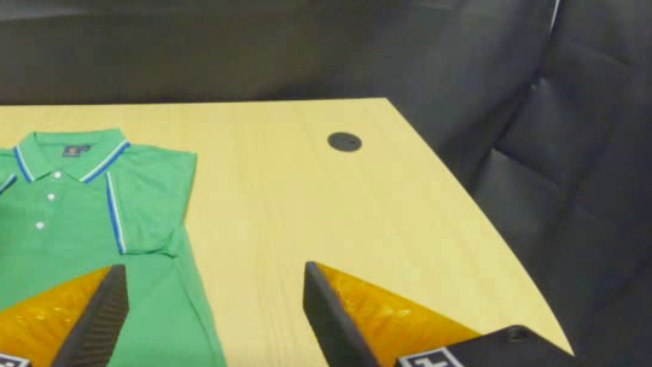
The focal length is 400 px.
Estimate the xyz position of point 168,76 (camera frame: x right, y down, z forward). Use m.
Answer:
(-0.266, -0.204, 0.592)

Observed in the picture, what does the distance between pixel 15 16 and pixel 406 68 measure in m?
0.717

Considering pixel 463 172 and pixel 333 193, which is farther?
pixel 463 172

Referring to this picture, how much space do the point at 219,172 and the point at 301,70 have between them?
0.273 metres

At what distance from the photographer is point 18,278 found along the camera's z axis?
29.9 centimetres

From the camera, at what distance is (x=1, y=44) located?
0.443 meters

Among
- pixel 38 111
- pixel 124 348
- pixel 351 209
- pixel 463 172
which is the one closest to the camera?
pixel 124 348

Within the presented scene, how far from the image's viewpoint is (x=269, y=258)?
1.333ft

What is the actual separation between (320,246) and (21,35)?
60.8cm

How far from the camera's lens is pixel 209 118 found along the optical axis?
60.8 cm

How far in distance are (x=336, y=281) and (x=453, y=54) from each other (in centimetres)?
67.5

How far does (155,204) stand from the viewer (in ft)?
1.407

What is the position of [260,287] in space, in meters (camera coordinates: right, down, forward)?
(-0.059, 0.121, 0.375)

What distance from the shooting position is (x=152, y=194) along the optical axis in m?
0.440

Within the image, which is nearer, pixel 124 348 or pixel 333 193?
pixel 124 348

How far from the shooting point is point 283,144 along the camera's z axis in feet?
1.899

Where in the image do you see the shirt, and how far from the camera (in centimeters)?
(62, 243), 35.3 centimeters

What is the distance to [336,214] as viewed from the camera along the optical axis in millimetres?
475
